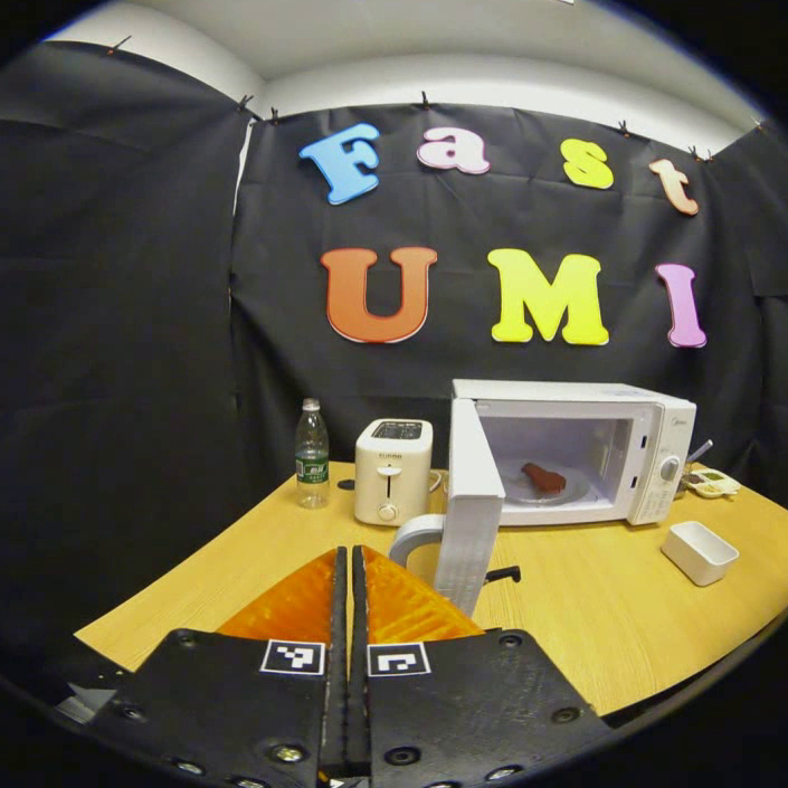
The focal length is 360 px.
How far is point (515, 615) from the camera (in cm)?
28.8
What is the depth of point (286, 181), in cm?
88.9
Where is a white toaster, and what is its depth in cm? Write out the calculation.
Pixel: (394, 444)
Endpoints: (356, 471), (430, 473)
Apparent size = sqrt((430 - 356)**2 + (473 - 471)**2) = 74 px
True size ~ 11.0 cm
Depth = focal length * true size / apparent size = 360 * 11.0 / 74 = 53.5 cm
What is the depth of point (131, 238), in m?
0.600
